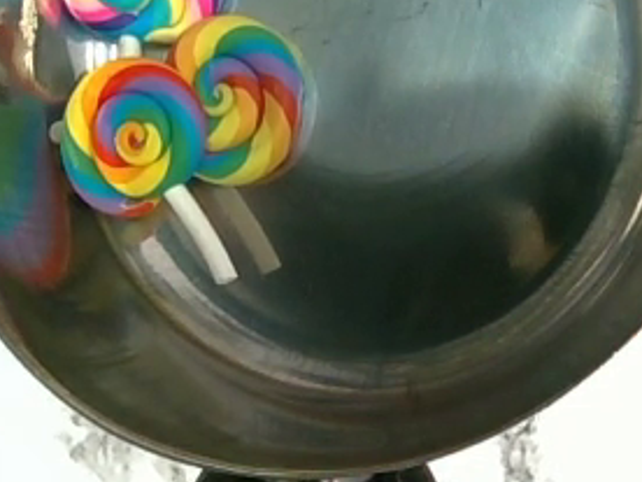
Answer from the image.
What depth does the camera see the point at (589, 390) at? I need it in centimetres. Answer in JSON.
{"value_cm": 34.9}
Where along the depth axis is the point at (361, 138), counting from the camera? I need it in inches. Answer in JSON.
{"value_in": 5.6}
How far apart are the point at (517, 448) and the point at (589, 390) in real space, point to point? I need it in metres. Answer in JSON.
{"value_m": 0.037}
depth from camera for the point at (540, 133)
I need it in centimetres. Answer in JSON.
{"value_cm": 13.9}
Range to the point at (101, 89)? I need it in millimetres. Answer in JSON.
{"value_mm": 139}
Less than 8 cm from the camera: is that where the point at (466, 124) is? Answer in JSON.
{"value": false}
